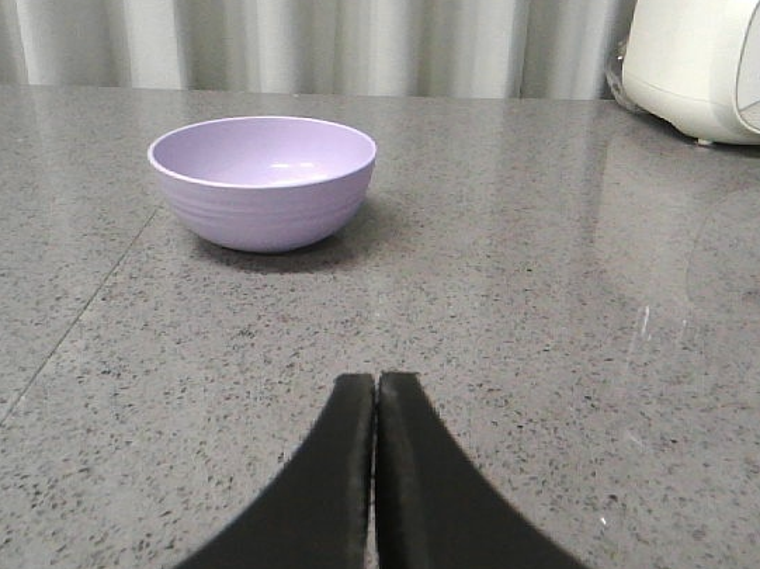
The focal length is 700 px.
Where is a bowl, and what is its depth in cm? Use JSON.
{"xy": [240, 188], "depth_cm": 35.4}
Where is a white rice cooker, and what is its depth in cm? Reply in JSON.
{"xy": [726, 47], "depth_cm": 57.1}
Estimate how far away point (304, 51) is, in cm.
78.6
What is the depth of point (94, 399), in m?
0.291
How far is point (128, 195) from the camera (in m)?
0.492
